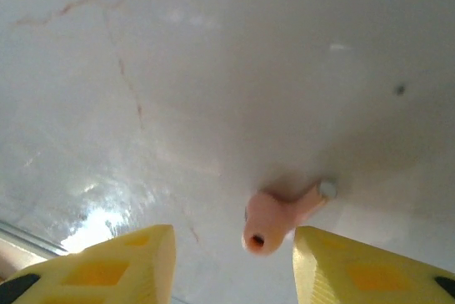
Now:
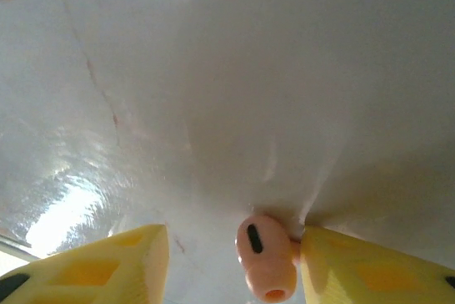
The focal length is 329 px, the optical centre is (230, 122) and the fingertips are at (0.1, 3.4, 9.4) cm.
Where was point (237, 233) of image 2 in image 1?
[245, 213]
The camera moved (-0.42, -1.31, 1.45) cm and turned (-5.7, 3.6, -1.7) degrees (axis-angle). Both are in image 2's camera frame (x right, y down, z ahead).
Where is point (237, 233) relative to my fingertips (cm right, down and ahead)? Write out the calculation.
In image 1: (245, 213)
Lens distortion: small
With the camera's turn undone = (245, 213) rotated by (5.7, -3.6, 1.7) degrees = (222, 179)
Disparity in y = 179 − 233 = -54 px
Pixels from centre = 179 − 122 = 57 px
Depth = (focal length × move down − pixels from centre × move ahead) / disparity = (329 × (-1.31) − 57 × 1.45) / (-54) = (-430.99 − 82.65) / (-54) = -513.64 / (-54) = 9.5 cm
Right of the camera = (x − centre x) × depth / focal length = (237 − 230) × 9.5 / 329 = 0.2 cm
Down from the camera = (y − centre y) × depth / focal length = (233 − 122) × 9.5 / 329 = 3.2 cm
Offset = (right, down, depth) − fingertips = (0.2, 3.2, 9.5) − (0.1, 3.4, 9.4) = (0.1, -0.2, 0.1) cm
If I closed now, would that point be between the fingertips? yes
